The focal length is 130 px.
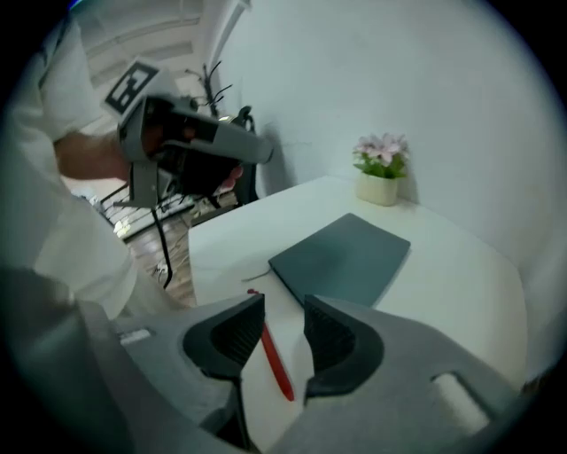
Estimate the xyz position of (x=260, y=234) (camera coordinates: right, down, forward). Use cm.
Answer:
(-5.4, 1.7, 30.9)

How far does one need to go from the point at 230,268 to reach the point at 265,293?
0.291 feet

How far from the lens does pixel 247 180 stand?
2.533 ft

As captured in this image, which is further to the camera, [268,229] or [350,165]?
[350,165]

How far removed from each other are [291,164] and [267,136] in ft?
1.155

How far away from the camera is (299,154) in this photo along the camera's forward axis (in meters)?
0.719

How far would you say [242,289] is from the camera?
201 millimetres

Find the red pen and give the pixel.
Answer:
(275, 359)

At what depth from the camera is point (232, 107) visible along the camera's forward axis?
117.1 centimetres

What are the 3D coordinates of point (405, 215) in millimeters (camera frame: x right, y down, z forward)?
(337, -34, 294)

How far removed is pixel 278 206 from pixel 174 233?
217.4 centimetres

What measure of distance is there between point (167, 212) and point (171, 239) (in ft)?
3.049

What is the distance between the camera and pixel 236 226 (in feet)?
1.145

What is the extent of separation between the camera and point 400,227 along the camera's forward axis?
259mm

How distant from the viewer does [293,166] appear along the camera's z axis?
0.811m

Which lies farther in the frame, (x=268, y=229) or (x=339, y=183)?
(x=339, y=183)

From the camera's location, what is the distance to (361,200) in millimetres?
378

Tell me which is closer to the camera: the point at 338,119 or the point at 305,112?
the point at 338,119
